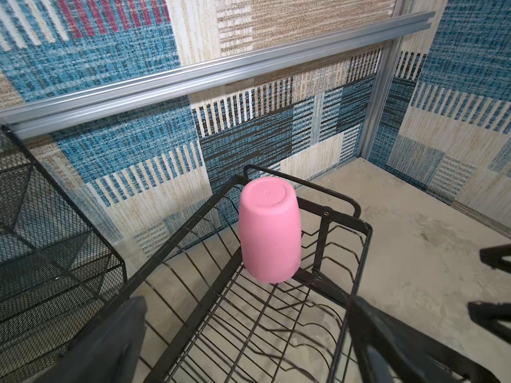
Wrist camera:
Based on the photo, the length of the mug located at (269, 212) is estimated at 0.12m.
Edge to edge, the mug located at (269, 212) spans 0.07m.
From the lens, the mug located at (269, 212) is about 0.21m away.
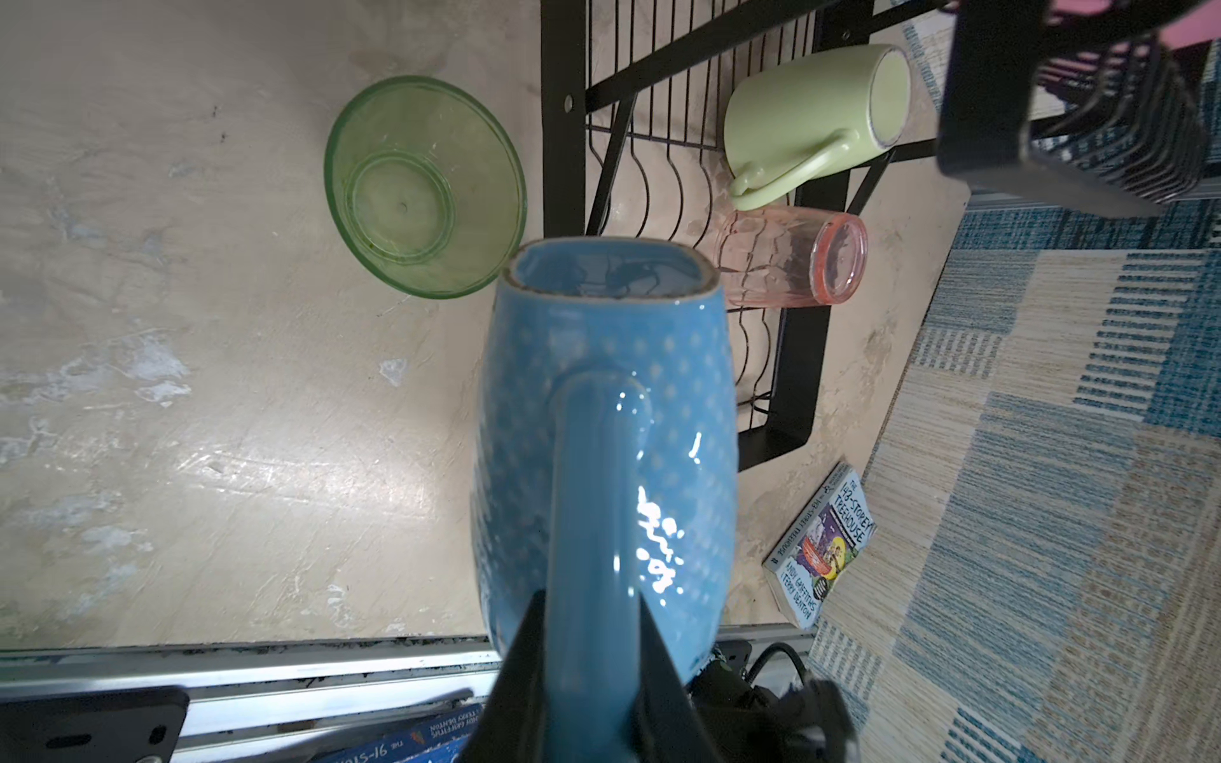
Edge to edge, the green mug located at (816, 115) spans 0.08m.
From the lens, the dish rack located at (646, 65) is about 0.19m away.
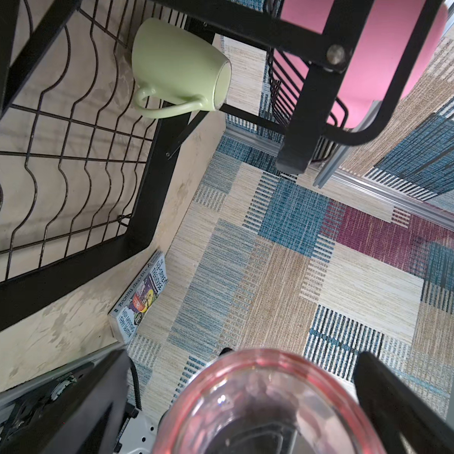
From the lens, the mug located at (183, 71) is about 0.29m away.
